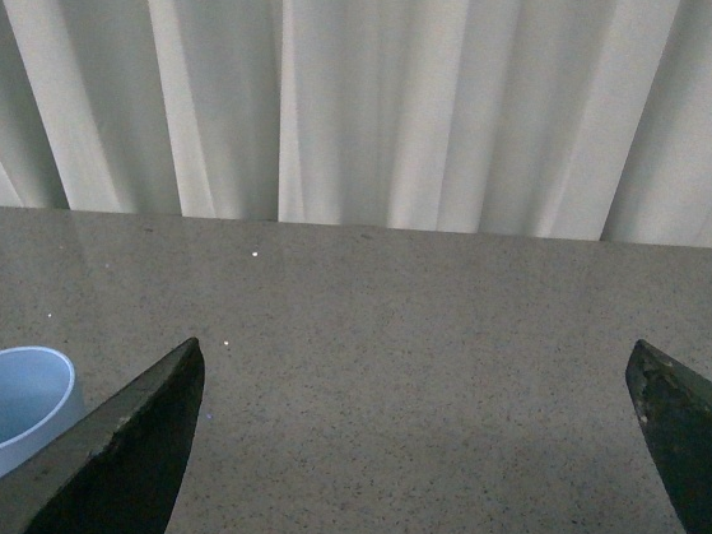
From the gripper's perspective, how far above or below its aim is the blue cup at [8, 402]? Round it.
Down 7 in.
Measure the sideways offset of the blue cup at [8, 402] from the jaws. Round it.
Left 10 in.
